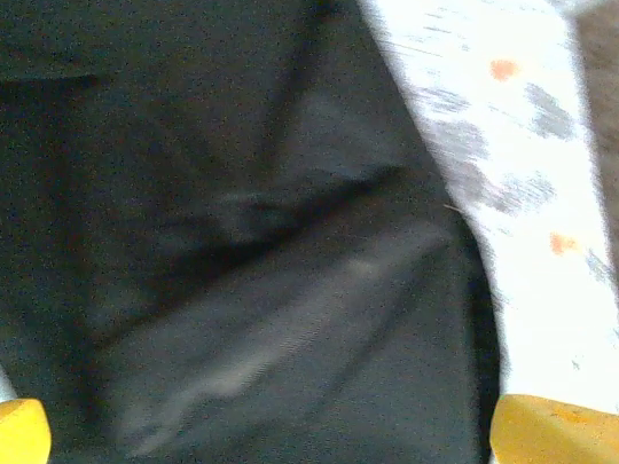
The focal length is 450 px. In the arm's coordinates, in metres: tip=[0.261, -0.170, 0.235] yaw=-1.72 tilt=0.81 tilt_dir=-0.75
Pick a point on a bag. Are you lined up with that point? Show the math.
Bag: at (189, 341)
Going straight down, the gripper lands at: (145, 382)
Offset right in the image ≈ 0.017 m
Offset up in the image ≈ 0.016 m
Image right, in the arm's axes = (cos(yaw), sin(yaw)) = (cos(-1.72), sin(-1.72)) = (-0.149, -0.989)
Image up, in the arm's axes = (-sin(yaw), cos(yaw)) = (0.989, -0.149)
Move = offset right · image right + offset up · image up = 0.017 · (-0.149, -0.989) + 0.016 · (0.989, -0.149) = (0.013, -0.019) m
New position = tip + move = (0.261, -0.170) + (0.013, -0.019) = (0.274, -0.189) m
Length of the move = √(0.013² + (-0.019)²) = 0.023 m
Lined up (within 0.02 m)? 0.023 ≥ 0.02, so no
